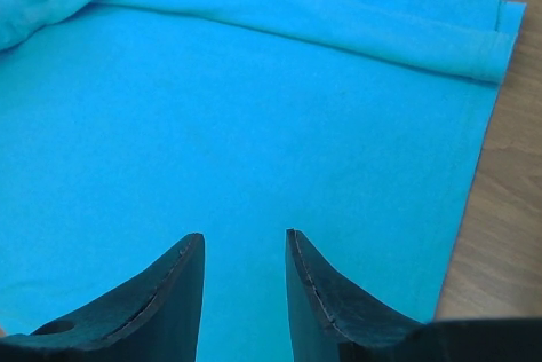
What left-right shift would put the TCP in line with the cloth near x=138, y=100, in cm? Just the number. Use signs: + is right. -8.9
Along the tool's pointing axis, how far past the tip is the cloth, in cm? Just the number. 20.0
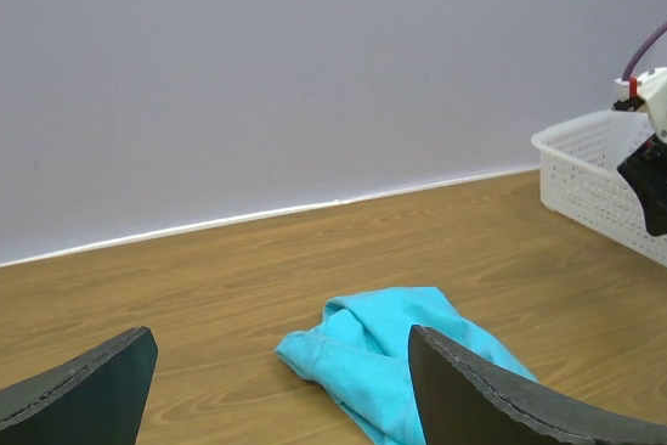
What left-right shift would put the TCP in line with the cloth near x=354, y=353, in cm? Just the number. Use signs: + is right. 5.8
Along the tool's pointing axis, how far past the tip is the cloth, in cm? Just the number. 15.3
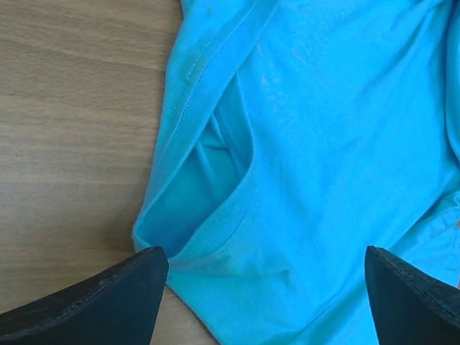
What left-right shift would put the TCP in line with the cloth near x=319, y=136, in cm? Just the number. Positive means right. 3.4
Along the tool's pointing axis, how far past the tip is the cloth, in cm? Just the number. 12.7
